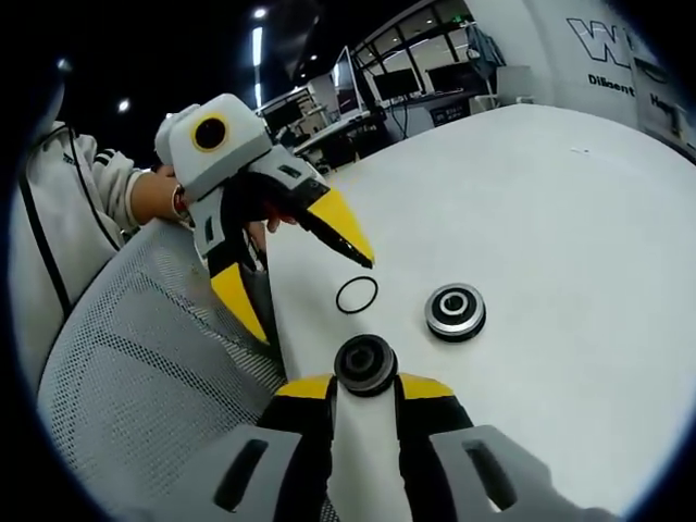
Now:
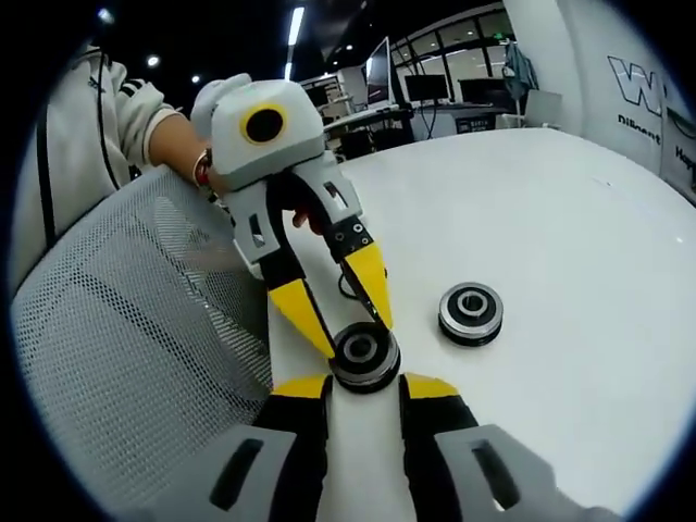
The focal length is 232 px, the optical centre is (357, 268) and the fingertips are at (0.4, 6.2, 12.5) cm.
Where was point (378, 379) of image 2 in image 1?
[378, 385]
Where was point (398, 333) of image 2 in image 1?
[392, 339]
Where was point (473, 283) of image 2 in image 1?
[453, 284]
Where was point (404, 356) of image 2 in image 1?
[398, 360]
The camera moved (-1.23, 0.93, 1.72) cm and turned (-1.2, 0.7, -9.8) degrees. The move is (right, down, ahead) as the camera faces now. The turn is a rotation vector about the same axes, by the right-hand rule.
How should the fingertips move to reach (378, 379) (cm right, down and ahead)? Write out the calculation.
Same point in image 1: (378, 385)
Lens distortion: too large to triangulate
Depth by eye ≈ 11.3 cm
Right of the camera ≈ 1.1 cm
Down from the camera ≈ 5.9 cm
Offset = (right, down, depth) - fingertips = (1.1, 5.9, 11.3) - (0.4, 6.2, 12.5) = (0.7, -0.3, -1.2) cm
Between the fingers? yes
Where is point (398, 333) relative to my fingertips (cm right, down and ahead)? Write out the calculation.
Same point in image 1: (392, 339)
Lens distortion: small
Corrected for the turn = (392, 339) rotated by (1.2, -0.7, 9.8) degrees = (377, 338)
Disparity in x = 377 - 398 = -21 px
Pixels from centre = 377 - 357 = 20 px
Depth = (focal length · move right - pixels from centre · move ahead) / disparity = (232 · (-1.23) - 20 · 1.72) / (-21) = (-285.36 - 34.4) / (-21) = -319.76 / (-21) = 15.2 cm
Right of the camera ≈ 2.8 cm
Down from the camera ≈ 4.4 cm
Offset = (right, down, depth) - fingertips = (2.8, 4.4, 15.2) - (0.4, 6.2, 12.5) = (2.4, -1.8, 2.7) cm
Between the fingers? no
